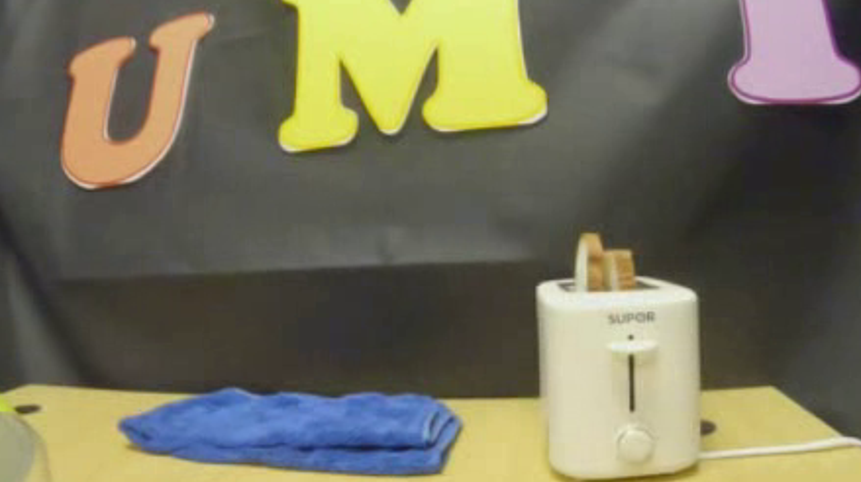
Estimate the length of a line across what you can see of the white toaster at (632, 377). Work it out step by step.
Actual size ≈ 12.7 cm
Edge pixels: (541, 380), (699, 375)
Apparent size = sqrt((699 - 541)^2 + (380 - 375)^2) = 158 px
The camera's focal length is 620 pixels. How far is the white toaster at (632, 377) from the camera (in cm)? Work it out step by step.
Distance from the camera = focal length * actual size / apparent size = 620 * 12.7 / 158 = 49.8 cm
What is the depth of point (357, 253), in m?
0.74
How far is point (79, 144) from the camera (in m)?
0.80
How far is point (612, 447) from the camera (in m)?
0.48
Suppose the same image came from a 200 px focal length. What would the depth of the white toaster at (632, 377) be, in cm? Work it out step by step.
Distance from the camera = focal length * actual size / apparent size = 200 * 12.7 / 158 = 16.1 cm
